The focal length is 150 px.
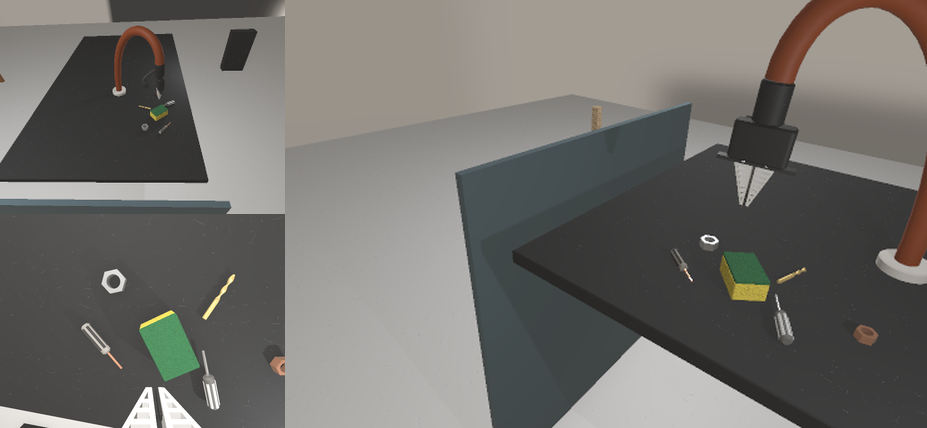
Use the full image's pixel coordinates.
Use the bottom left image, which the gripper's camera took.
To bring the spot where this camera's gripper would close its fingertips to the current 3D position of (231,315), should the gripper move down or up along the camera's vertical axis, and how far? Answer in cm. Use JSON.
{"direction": "up", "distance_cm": 5.9}

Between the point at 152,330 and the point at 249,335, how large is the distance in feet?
0.547

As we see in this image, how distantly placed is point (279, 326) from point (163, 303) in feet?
0.624

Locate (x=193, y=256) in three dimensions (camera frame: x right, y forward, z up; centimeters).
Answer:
(7.7, 22.9, 9.8)

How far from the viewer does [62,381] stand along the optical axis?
0.909ft

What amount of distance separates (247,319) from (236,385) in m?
0.118

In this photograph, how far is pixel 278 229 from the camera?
21.8 centimetres

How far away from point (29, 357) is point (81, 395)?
0.377ft

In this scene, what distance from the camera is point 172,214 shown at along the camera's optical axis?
22.0 cm

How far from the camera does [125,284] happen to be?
24.0 centimetres

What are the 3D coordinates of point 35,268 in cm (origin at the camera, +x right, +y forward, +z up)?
(-17.0, 24.2, 8.4)

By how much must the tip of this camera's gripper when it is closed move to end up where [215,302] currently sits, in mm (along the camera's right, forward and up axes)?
(103, 124, 78)

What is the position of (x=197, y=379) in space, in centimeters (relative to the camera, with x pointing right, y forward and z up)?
(9.7, 26.6, -10.4)

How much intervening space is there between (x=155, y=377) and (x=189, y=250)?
216mm

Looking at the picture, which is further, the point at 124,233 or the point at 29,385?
the point at 29,385

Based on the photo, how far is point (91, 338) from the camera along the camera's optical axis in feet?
0.795

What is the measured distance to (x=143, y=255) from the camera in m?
0.232

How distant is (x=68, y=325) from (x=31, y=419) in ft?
5.525

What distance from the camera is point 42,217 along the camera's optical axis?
228mm

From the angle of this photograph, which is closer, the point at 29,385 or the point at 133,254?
the point at 133,254

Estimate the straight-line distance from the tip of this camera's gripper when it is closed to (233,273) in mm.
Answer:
217

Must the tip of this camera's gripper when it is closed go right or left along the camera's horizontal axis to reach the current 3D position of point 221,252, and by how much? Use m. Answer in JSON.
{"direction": "right", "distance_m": 0.109}

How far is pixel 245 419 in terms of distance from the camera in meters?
0.277

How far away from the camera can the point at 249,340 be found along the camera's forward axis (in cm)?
25.0
